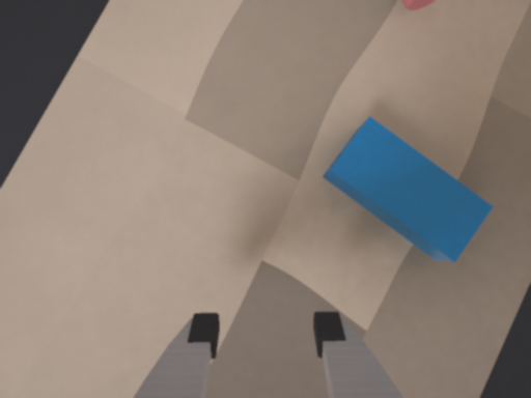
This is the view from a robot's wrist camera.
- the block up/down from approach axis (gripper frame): Up by 34 mm.
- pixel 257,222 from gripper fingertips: 47 mm.
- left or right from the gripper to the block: Right.
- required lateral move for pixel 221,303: Left.
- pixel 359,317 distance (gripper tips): 51 mm.
